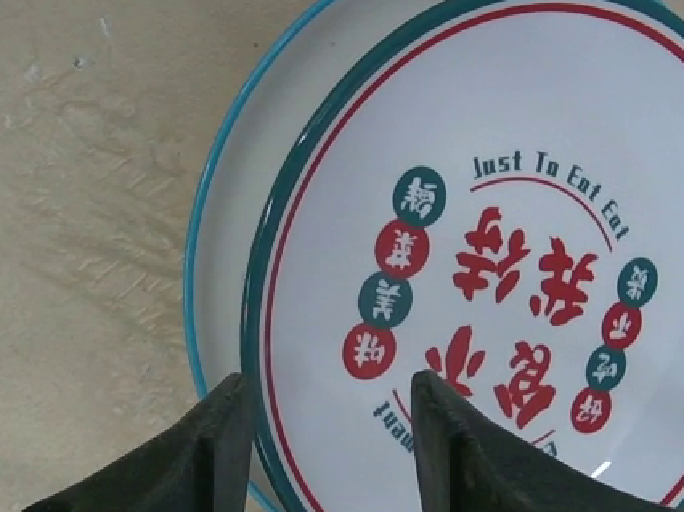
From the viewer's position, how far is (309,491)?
17.6cm

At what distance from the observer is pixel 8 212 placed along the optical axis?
0.620 feet

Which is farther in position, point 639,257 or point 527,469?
point 639,257

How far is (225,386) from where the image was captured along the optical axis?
129mm

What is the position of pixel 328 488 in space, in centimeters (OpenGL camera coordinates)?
(-0.4, -6.9, -18.1)

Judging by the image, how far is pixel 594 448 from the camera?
0.229 meters

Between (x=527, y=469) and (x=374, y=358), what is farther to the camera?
(x=374, y=358)

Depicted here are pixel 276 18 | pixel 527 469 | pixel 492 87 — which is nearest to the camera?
pixel 527 469

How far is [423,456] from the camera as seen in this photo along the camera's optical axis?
119 millimetres

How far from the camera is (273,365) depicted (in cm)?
17.1

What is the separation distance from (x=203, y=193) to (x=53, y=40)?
0.075 metres

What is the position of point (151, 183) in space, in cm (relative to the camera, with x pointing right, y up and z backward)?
(-6.0, 2.3, -20.1)

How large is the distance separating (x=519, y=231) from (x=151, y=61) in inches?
5.04

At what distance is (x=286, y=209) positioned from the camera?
16.4 cm

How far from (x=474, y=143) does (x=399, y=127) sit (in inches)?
1.13

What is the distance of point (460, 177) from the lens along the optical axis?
0.195 meters

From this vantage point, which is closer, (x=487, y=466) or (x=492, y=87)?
(x=487, y=466)

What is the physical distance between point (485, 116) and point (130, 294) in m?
0.123

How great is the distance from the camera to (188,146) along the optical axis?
8.02 inches

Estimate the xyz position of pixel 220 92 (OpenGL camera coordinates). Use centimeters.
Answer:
(-3.9, 5.2, -20.6)

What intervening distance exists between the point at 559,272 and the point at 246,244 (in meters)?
0.112

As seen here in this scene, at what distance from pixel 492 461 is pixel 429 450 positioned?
26 millimetres

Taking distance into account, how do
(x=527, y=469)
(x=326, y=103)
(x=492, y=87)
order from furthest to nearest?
(x=492, y=87) > (x=326, y=103) > (x=527, y=469)
